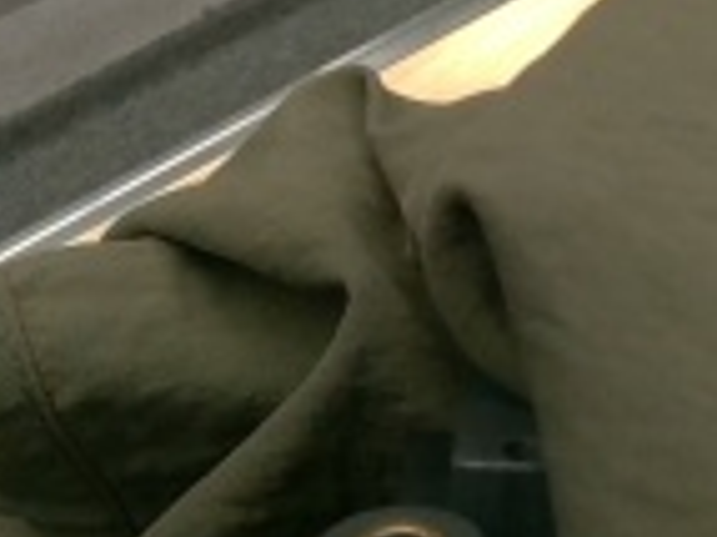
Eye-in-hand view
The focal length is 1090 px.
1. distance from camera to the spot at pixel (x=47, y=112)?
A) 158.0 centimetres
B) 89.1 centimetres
A)
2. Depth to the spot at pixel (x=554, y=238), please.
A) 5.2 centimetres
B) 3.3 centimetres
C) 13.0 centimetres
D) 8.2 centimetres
D)
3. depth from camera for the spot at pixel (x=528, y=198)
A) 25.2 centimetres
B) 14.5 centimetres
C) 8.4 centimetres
C)
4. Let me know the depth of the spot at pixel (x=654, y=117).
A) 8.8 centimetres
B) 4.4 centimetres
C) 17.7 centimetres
A)
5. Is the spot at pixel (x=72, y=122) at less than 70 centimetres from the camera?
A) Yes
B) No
B)
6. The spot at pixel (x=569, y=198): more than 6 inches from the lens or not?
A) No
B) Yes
A)
